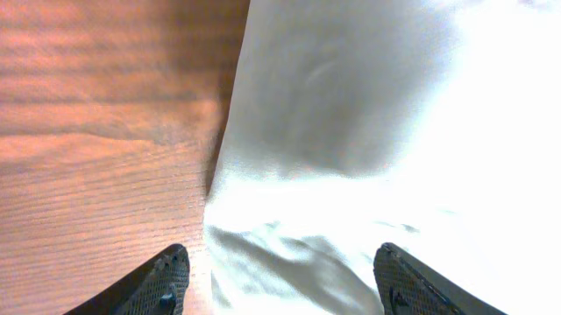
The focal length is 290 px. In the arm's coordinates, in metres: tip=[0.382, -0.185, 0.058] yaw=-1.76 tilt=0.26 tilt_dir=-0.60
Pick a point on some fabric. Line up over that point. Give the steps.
Fabric: at (390, 144)
Spot straight below the gripper: (268, 194)
Error right in the picture ~ 0.067 m
Error up in the picture ~ 0.028 m
Picture right, in the arm's axes = (cos(yaw), sin(yaw)) = (cos(-1.76), sin(-1.76)) = (-0.188, -0.982)
Picture up, in the arm's axes = (-sin(yaw), cos(yaw)) = (0.982, -0.188)
Move = error right * picture right + error up * picture up = 0.067 * (-0.188, -0.982) + 0.028 * (0.982, -0.188) = (0.015, -0.071) m
Target = tip + move = (0.382, -0.185) + (0.015, -0.071) = (0.397, -0.256) m
Distance to move = sqrt(0.015**2 + (-0.071)**2) = 0.073 m
Lined up already (within 0.02 m)? 0.073 >= 0.02, so no
